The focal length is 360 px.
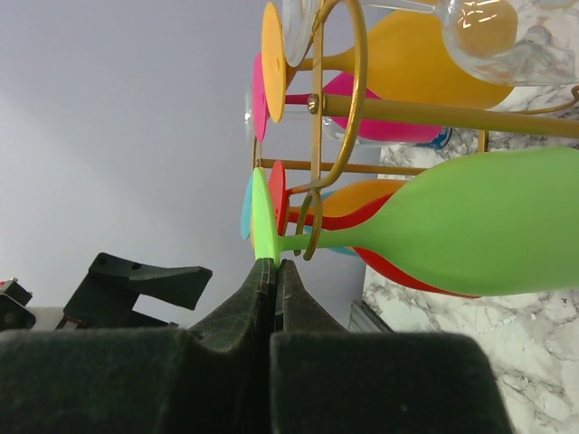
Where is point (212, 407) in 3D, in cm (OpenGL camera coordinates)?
(-1.0, -2.4, -4.5)

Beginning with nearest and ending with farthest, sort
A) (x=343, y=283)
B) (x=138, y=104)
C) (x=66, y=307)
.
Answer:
(x=66, y=307), (x=138, y=104), (x=343, y=283)

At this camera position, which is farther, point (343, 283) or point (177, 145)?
point (343, 283)

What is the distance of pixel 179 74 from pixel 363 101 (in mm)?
776

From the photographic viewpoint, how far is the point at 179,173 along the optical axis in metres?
0.825

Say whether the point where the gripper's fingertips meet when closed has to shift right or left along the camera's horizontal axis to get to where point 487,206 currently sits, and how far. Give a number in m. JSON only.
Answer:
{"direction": "right", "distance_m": 0.096}

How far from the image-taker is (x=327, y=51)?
843 millimetres

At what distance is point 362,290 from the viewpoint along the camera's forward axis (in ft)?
3.193

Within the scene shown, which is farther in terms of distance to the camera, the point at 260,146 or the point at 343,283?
the point at 343,283

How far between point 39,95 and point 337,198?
2.453 feet

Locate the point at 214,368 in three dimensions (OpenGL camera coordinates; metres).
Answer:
(-0.010, -0.019, -0.044)

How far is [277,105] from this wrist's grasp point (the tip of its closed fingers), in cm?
13.2

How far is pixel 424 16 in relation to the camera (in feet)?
0.758

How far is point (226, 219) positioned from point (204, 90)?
301 millimetres

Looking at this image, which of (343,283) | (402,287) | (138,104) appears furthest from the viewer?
(343,283)

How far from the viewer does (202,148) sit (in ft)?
2.709

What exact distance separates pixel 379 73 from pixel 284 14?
0.080m

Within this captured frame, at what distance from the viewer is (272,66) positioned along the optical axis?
0.774ft

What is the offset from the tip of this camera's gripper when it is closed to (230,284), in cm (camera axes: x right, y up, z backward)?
(-15.0, -14.3, -74.3)

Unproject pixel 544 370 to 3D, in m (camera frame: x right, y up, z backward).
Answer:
(0.289, -0.173, -0.402)

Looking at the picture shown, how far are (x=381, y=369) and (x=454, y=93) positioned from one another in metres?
0.266

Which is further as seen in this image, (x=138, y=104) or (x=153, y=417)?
(x=138, y=104)

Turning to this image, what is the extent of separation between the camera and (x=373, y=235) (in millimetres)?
178

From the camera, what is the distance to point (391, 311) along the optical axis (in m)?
0.764

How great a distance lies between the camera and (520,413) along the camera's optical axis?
1.412 ft

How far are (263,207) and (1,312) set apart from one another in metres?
0.256

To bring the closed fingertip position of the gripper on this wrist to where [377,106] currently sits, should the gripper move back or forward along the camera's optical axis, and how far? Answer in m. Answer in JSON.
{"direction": "forward", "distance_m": 0.020}
